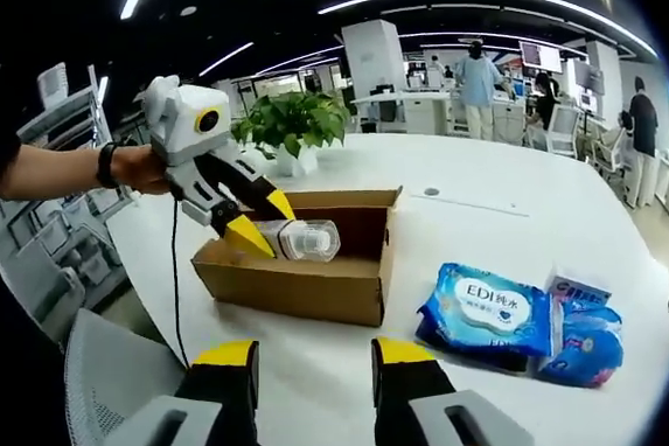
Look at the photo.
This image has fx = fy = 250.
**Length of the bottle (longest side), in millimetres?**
62

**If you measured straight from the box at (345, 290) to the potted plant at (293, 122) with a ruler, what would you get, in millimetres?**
582

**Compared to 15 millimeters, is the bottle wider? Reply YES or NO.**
YES

